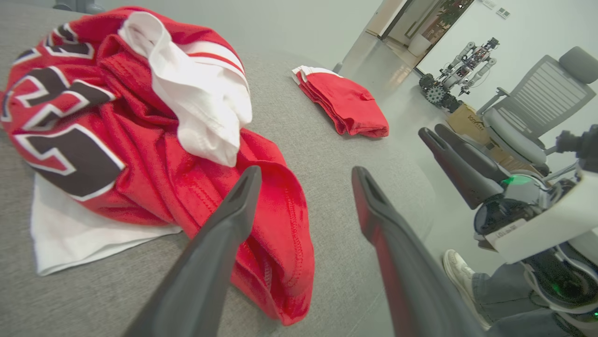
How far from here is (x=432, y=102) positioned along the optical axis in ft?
9.484

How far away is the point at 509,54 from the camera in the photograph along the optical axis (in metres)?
2.549

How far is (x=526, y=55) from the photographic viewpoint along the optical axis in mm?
2436

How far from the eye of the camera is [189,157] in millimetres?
153

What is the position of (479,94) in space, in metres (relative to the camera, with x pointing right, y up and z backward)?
(2.297, 0.867, -2.830)

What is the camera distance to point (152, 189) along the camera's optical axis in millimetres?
141

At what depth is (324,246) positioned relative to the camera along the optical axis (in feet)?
0.719

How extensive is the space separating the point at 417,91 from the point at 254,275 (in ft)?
11.185

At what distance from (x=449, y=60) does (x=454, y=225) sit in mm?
2899

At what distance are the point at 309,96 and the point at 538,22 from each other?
11.597ft

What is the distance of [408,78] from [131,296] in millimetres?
3778

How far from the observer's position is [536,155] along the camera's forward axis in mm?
1553

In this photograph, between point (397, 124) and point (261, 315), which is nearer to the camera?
point (261, 315)

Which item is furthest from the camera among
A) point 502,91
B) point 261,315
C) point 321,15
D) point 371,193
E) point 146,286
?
point 502,91

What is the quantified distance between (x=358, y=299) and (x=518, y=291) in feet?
2.404

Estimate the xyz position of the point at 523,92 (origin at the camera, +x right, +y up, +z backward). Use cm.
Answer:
(173.1, 53.6, -167.7)

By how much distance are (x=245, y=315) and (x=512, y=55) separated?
3.719m

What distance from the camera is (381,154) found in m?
0.390

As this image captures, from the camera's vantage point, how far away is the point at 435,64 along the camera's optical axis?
3.241m

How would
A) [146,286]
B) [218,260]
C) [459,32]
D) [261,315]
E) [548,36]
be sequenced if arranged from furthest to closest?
1. [459,32]
2. [548,36]
3. [261,315]
4. [146,286]
5. [218,260]

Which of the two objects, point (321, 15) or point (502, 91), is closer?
point (321, 15)

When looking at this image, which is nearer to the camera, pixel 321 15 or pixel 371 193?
pixel 371 193

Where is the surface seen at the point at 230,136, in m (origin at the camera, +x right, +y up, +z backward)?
(-0.043, 0.016, -0.144)
